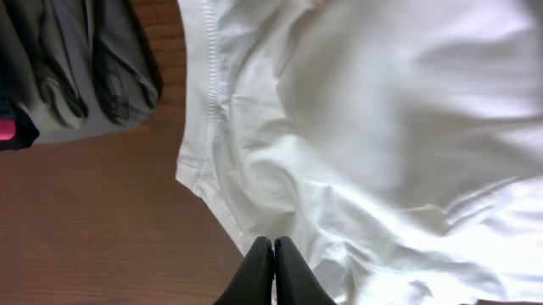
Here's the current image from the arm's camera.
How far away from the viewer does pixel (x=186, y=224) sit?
24.6 cm.
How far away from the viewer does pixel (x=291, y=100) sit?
20.1 cm.
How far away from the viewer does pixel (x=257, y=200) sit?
22.6 cm.
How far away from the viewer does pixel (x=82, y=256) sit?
27.4 cm.
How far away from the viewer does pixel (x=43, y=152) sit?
23.4 cm.
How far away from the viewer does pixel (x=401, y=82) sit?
19.2 cm.
